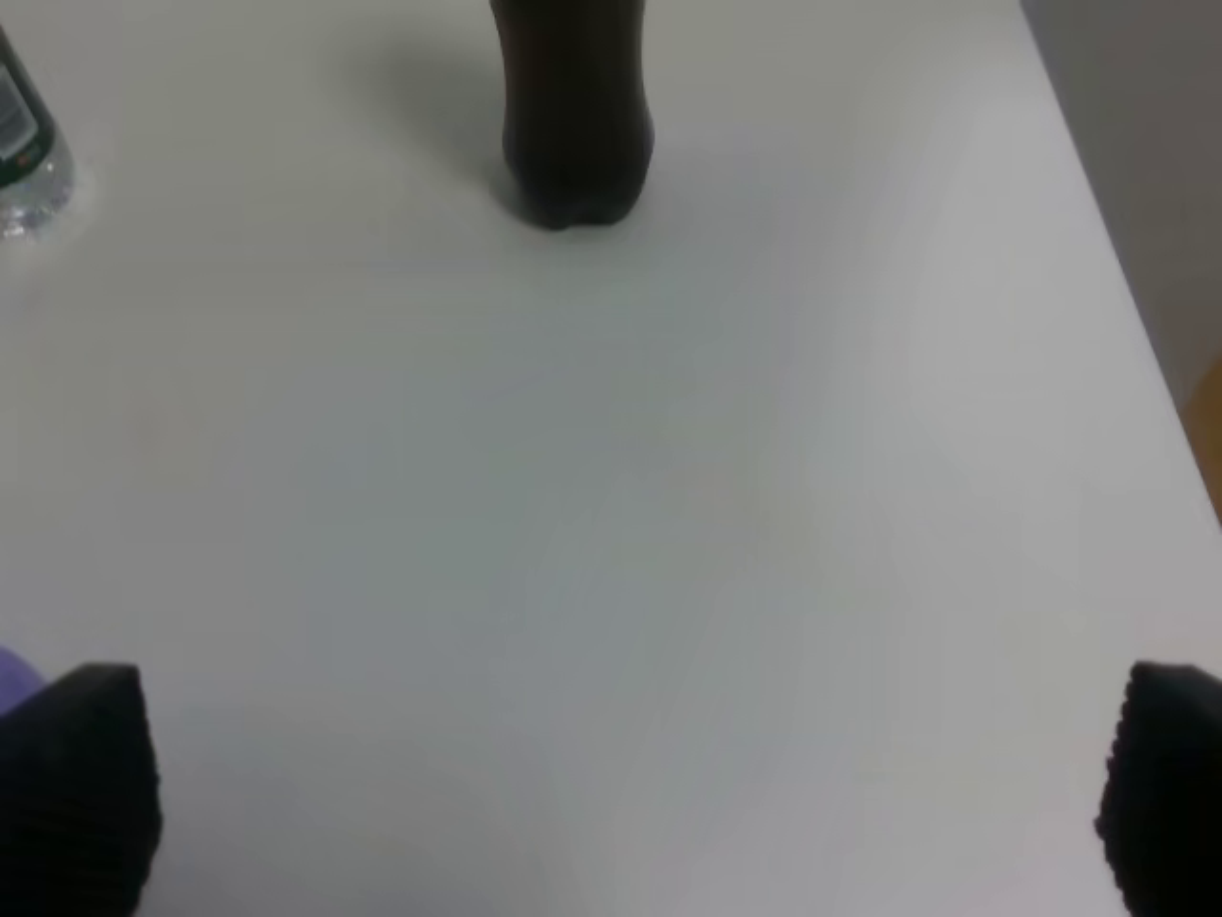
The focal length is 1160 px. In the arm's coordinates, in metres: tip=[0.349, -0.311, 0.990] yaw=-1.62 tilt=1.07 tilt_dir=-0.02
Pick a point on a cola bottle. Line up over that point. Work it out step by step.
Cola bottle: at (575, 115)
Spot straight below the gripper: below the picture
Gap right in the picture ≈ -0.015 m
Gap up in the picture ≈ 0.333 m
Picture right, in the arm's axes = (cos(yaw), sin(yaw)) = (cos(-1.62), sin(-1.62)) = (-0.049, -0.999)
Picture up, in the arm's axes = (-sin(yaw), cos(yaw)) = (0.999, -0.049)
Move = gap right × picture right + gap up × picture up = -0.015 × (-0.049, -0.999) + 0.333 × (0.999, -0.049) = (0.333, -0.001) m
Goal = tip + move = (0.349, -0.311) + (0.333, -0.001) = (0.682, -0.312) m
Distance to move = √(0.333² + (-0.001)²) = 0.333 m
Already lined up (within 0.02 m)? 0.333 ≥ 0.02, so no
